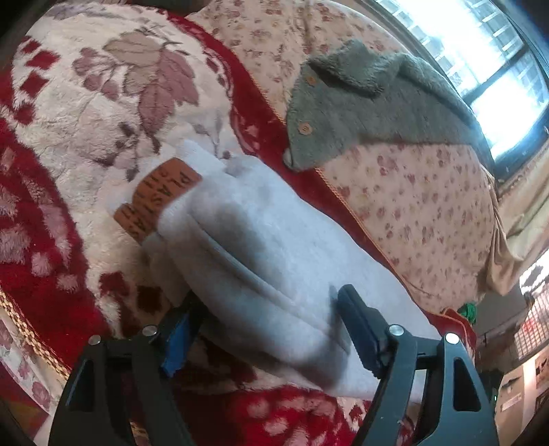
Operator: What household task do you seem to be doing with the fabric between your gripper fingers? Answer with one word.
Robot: Folding
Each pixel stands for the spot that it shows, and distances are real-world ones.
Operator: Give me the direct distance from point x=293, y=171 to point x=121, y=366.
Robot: Approximately 414 mm.
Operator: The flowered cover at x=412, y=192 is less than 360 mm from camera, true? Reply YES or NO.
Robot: NO.
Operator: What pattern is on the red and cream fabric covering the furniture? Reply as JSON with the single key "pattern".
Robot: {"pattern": "floral"}
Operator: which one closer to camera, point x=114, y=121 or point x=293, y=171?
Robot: Point x=114, y=121.
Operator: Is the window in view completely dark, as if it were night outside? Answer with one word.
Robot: No
